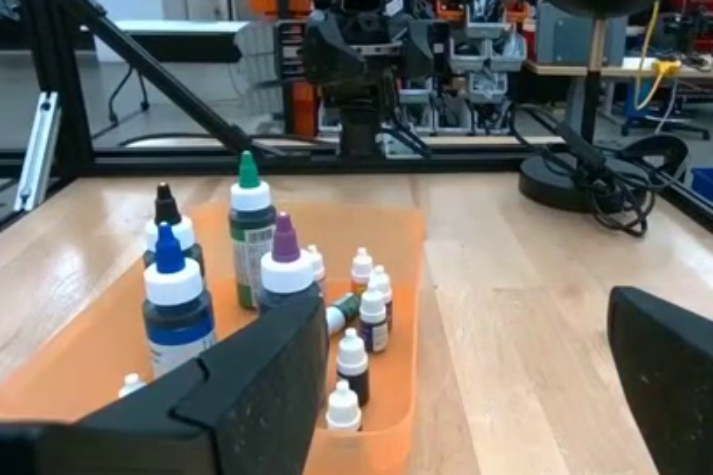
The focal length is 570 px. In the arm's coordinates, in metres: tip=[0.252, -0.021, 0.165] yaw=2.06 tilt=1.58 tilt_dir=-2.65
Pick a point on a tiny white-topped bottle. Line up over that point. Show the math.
Tiny white-topped bottle: pixel (345, 416)
Going straight down, the gripper lands: below the picture
Offset right in the picture ~ -0.043 m
Offset up in the picture ~ 0.129 m
Picture right, in the arm's axes = (cos(yaw), sin(yaw)) = (cos(2.06), sin(2.06)) = (-0.470, 0.883)
Picture up, in the arm's axes = (-sin(yaw), cos(yaw)) = (-0.883, -0.470)
Move = offset right * picture right + offset up * picture up = -0.043 * (-0.470, 0.883) + 0.129 * (-0.883, -0.470) = (-0.094, -0.099) m
Goal = tip + move = (0.252, -0.021) + (-0.094, -0.099) = (0.158, -0.120) m
Length of the move = sqrt((-0.094)**2 + (-0.099)**2) = 0.137 m
Already lined up (within 0.02 m)? 0.137 >= 0.02, so no
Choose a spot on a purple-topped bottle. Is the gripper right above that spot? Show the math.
Purple-topped bottle: pixel (286, 262)
Going straight down, the gripper lands: below the picture
Offset right in the picture ~ -0.080 m
Offset up in the picture ~ 0.180 m
Picture right, in the arm's axes = (cos(yaw), sin(yaw)) = (cos(2.06), sin(2.06)) = (-0.470, 0.883)
Picture up, in the arm's axes = (-sin(yaw), cos(yaw)) = (-0.883, -0.470)
Move = offset right * picture right + offset up * picture up = -0.080 * (-0.470, 0.883) + 0.180 * (-0.883, -0.470) = (-0.121, -0.155) m
Goal = tip + move = (0.252, -0.021) + (-0.121, -0.155) = (0.131, -0.176) m
Length of the move = sqrt((-0.121)**2 + (-0.155)**2) = 0.197 m
Lined up (within 0.02 m)? 0.197 >= 0.02, so no
